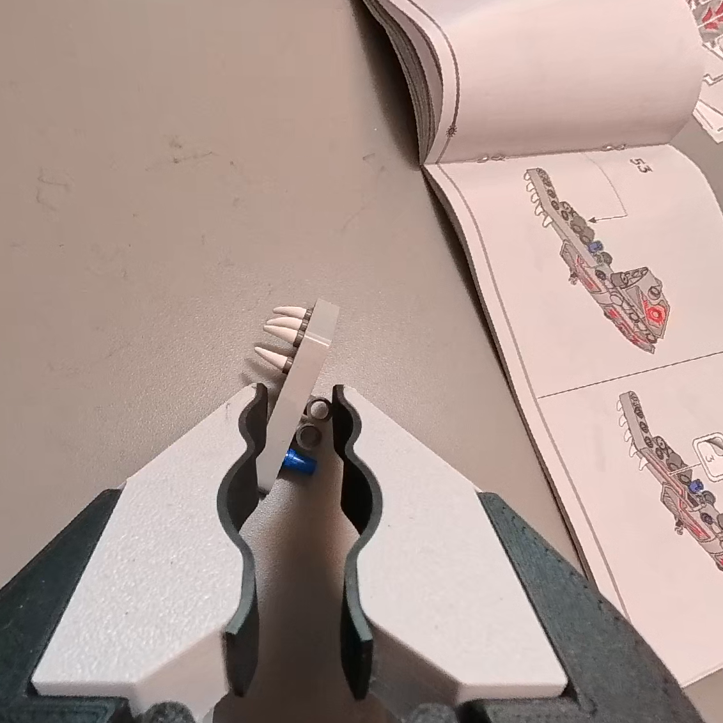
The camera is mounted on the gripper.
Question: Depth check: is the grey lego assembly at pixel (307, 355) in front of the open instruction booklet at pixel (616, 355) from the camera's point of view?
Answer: yes

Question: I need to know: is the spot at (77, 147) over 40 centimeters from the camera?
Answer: no

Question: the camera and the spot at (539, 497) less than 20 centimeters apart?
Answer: yes

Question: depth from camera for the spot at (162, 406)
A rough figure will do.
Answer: 14 centimeters

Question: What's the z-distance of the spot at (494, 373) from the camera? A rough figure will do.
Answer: 19 centimeters

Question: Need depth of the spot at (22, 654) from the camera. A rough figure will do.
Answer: 6 centimeters

